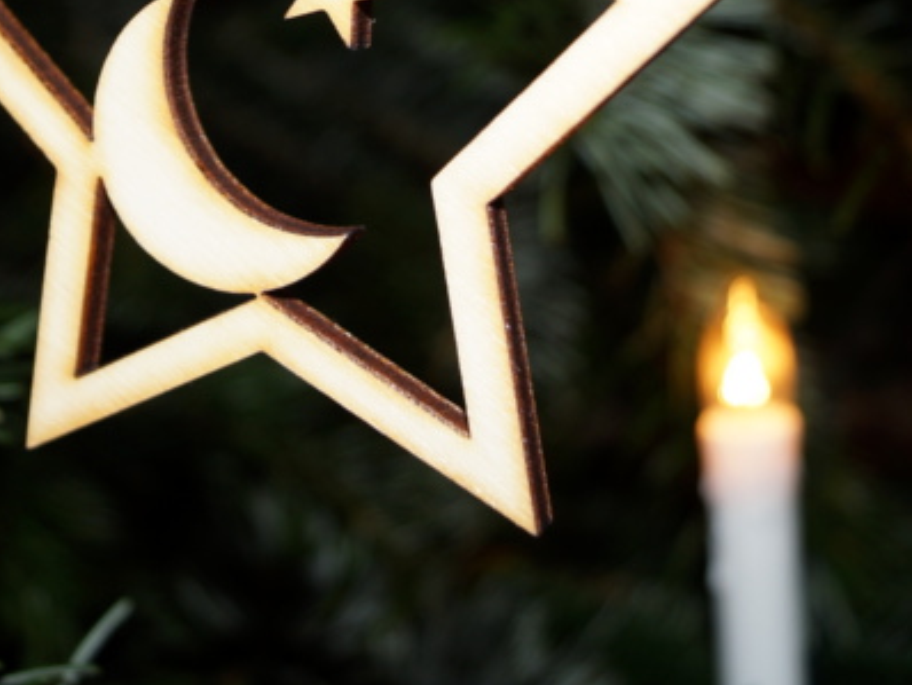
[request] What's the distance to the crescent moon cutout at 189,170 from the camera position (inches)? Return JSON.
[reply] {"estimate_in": 6.8}
